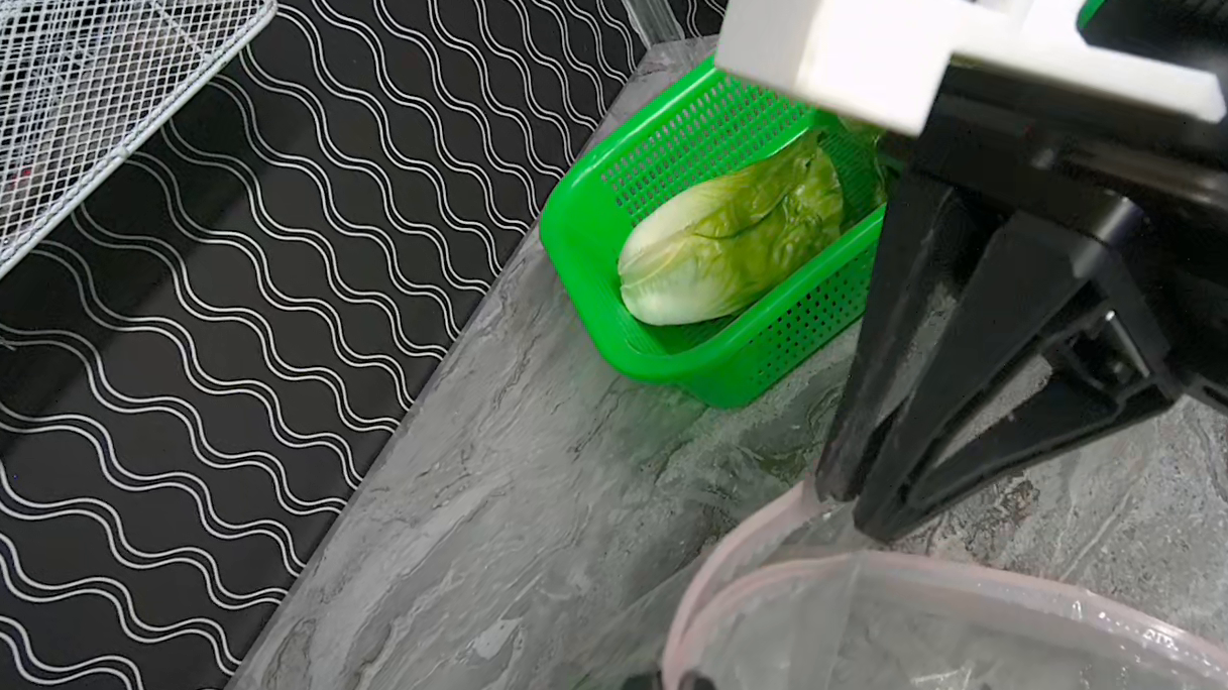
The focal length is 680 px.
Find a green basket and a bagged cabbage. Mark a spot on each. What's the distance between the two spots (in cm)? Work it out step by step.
Green basket: pixel (715, 125), depth ≈ 58.9 cm
Bagged cabbage: pixel (742, 226), depth ≈ 45.2 cm
Gap in the image plane ≈ 10.3 cm
Depth gap = 58.9 − 45.2 = 13.7 cm
Total distance = √(gap in the image plane² + depth gap²) = √(10.3² + 13.7²) = 17.1 cm
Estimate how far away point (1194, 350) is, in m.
0.158
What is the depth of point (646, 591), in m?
0.424
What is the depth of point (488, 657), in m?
0.443
